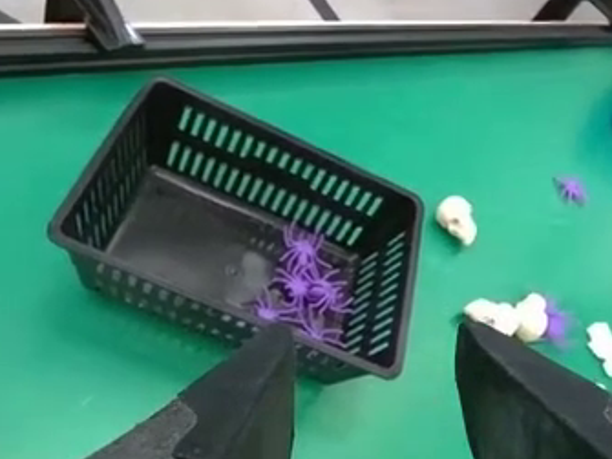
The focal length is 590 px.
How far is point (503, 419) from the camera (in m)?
0.085
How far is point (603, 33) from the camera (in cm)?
66.3
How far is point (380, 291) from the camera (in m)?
0.306
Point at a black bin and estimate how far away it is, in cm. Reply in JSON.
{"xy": [245, 233], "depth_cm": 33.5}
